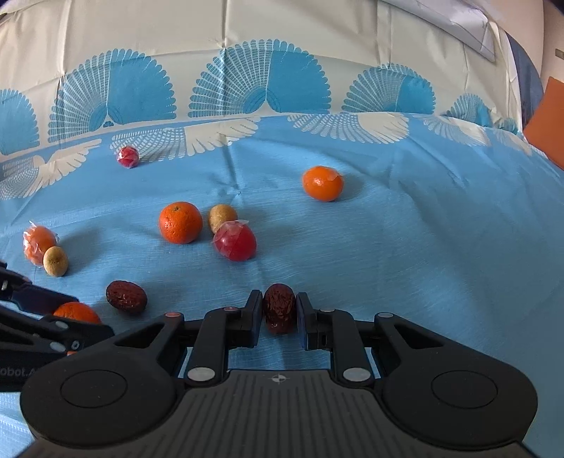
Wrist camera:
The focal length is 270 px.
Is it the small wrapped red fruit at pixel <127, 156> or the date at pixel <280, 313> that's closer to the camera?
The date.
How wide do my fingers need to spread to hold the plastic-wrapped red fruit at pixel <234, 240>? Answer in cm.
3.3 centimeters.
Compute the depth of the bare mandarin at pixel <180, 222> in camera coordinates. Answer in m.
0.200 meters.
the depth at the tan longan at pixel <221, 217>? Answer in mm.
212 millimeters.
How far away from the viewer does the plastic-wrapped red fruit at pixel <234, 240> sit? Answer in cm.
18.8 centimeters.
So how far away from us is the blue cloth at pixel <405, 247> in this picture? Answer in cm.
20.4 centimeters.
